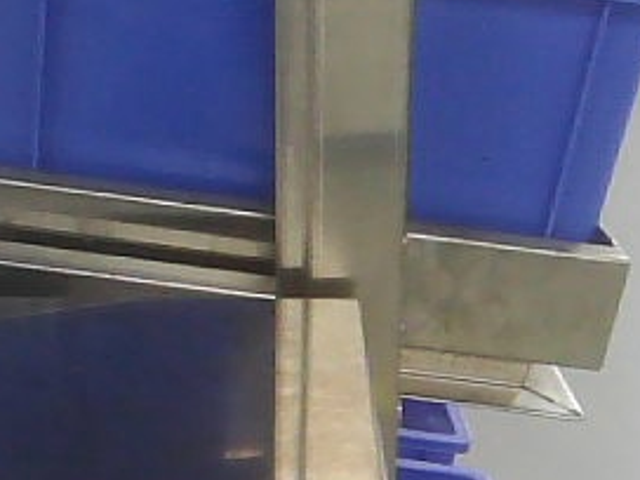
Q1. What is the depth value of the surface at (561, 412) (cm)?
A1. 68.0 centimeters

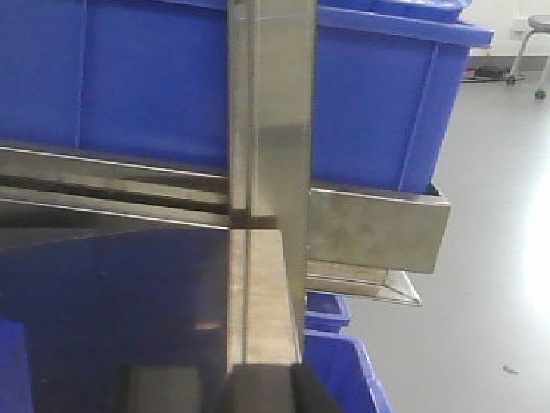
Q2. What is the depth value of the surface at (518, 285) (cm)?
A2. 197.7 centimeters

